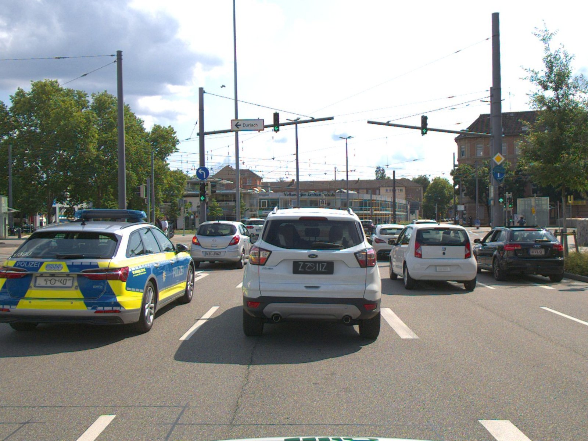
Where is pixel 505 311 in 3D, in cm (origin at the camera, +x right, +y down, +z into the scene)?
(373, 152, 1042)

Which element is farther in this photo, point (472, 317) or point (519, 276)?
point (519, 276)

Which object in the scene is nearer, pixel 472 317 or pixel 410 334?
pixel 410 334

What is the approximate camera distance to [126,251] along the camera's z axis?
7484 mm

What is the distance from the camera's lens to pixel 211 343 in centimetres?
741

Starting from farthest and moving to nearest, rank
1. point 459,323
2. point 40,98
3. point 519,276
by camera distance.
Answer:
point 40,98
point 519,276
point 459,323

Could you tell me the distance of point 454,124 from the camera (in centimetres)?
2965

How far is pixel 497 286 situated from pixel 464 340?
22.7 ft

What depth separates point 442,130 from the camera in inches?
1091

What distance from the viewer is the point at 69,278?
7.07 m

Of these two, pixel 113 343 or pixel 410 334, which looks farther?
pixel 410 334

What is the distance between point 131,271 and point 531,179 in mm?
16082

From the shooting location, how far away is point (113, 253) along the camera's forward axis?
285 inches

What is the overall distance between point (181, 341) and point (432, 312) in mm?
4612

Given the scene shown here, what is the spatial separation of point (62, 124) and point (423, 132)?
58.9 metres

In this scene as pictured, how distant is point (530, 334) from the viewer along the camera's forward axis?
8212 mm

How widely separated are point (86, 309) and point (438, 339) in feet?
14.6

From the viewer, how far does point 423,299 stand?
11852 mm

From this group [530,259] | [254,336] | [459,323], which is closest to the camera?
[254,336]

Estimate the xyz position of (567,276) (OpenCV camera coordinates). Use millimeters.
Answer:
(7153, 1407, 15448)

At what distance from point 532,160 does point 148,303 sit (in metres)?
16.2

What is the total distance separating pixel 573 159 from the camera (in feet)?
62.4

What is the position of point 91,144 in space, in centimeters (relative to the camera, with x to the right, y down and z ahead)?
(-2637, -947, 7745)
